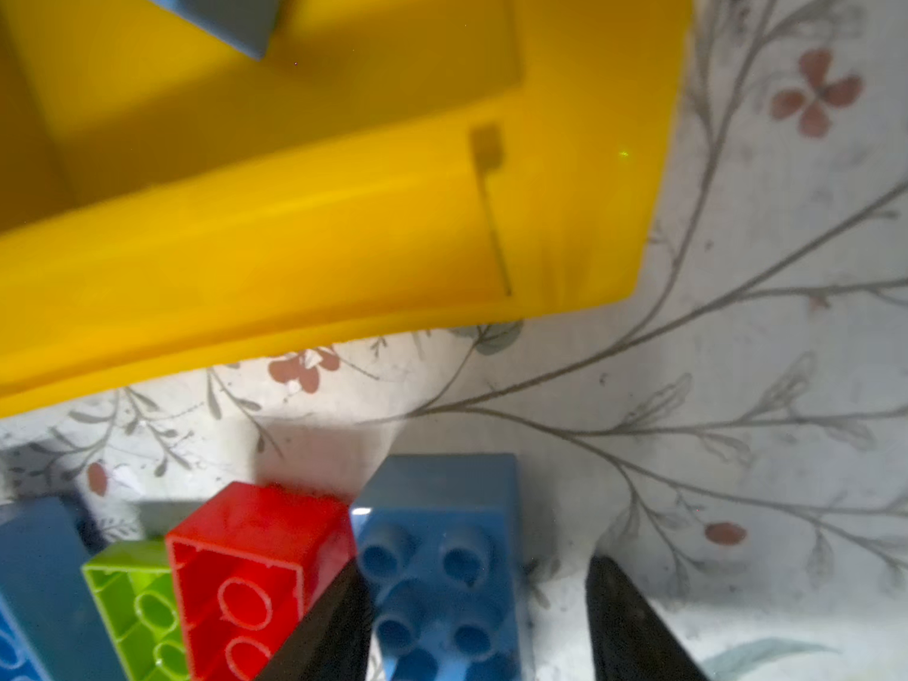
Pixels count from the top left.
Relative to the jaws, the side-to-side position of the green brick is 0.10 m to the left.
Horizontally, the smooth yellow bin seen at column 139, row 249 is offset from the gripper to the left.
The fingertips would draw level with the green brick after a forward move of 0.01 m.
